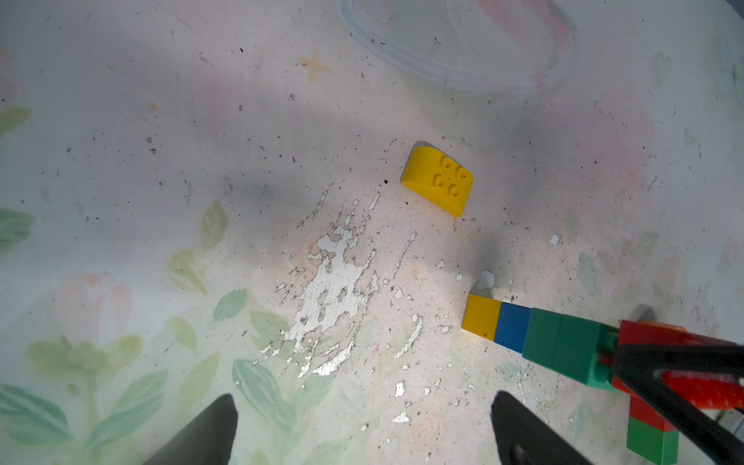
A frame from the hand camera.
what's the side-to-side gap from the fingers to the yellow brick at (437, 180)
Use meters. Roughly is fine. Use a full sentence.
To line the gripper up with the yellow brick at (437, 180), it needs to move 0.06 meters right.

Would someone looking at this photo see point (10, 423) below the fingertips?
Yes.

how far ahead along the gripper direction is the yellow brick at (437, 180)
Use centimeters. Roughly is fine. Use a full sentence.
The gripper's remaining advance to be level with the yellow brick at (437, 180) is 15 centimeters.

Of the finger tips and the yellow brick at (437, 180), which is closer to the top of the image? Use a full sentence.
The yellow brick at (437, 180) is closer to the top edge than the finger tips.

